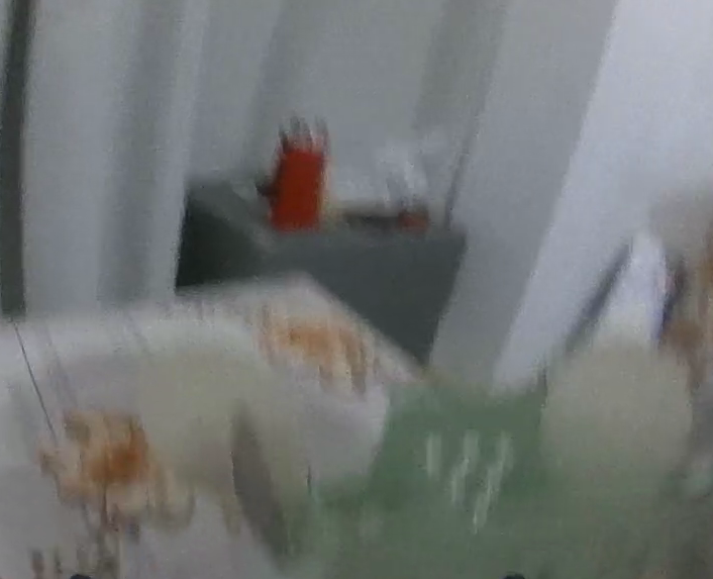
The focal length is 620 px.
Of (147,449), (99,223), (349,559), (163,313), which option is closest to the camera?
(349,559)

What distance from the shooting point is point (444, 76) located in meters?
1.481

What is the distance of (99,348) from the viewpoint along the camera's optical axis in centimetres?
45.6

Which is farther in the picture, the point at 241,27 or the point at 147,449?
the point at 241,27

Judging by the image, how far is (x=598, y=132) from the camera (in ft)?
4.389

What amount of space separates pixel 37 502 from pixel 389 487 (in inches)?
7.94

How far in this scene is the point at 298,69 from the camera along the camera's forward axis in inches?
49.63

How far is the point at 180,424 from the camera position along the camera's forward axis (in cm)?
17.1

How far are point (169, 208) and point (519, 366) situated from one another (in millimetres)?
991

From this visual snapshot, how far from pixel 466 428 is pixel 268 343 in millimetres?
321

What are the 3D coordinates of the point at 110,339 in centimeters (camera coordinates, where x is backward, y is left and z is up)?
(-47.2, 19.6, -3.5)

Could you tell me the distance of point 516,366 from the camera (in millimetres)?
1560

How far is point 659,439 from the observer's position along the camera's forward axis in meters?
0.229

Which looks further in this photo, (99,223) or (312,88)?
(312,88)

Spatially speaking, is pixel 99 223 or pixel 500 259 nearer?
pixel 99 223

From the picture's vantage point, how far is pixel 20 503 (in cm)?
28.5

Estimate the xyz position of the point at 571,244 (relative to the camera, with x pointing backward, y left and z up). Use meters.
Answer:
(-1.469, -0.524, 0.129)

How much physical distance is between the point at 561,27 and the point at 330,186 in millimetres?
665

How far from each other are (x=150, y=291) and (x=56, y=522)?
0.763 metres

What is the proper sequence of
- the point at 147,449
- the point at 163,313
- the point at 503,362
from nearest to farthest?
1. the point at 147,449
2. the point at 163,313
3. the point at 503,362

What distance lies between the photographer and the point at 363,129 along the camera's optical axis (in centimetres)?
141.4

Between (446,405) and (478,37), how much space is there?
4.635ft

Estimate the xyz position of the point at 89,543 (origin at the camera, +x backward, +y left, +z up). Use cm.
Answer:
(-27.6, 13.6, -12.5)
